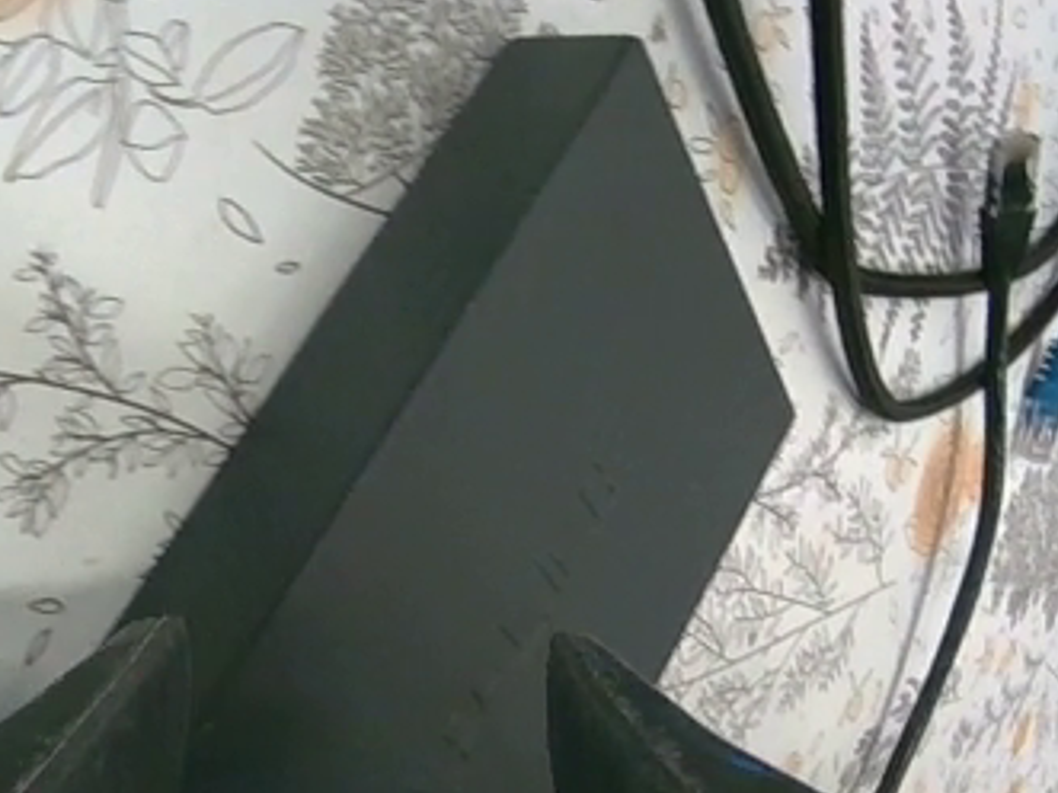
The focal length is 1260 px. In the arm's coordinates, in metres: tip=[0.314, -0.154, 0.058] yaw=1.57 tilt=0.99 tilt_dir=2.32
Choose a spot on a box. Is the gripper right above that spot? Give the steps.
Box: at (477, 462)
Spot straight below the gripper: (261, 620)
Offset right in the picture ≈ 0.040 m
Offset up in the picture ≈ 0.015 m
Picture right, in the arm's axes = (cos(yaw), sin(yaw)) = (cos(1.57), sin(1.57)) = (0.001, 1.000)
Picture up, in the arm's axes = (-sin(yaw), cos(yaw)) = (-1.000, 0.001)
Move = offset right × picture right + offset up × picture up = 0.040 × (0.001, 1.000) + 0.015 × (-1.000, 0.001) = (-0.015, 0.040) m
Goal = tip + move = (0.314, -0.154) + (-0.015, 0.040) = (0.299, -0.114) m
Distance to move = √((-0.015)² + 0.040²) = 0.043 m
Lined up (within 0.02 m)? 0.043 ≥ 0.02, so no
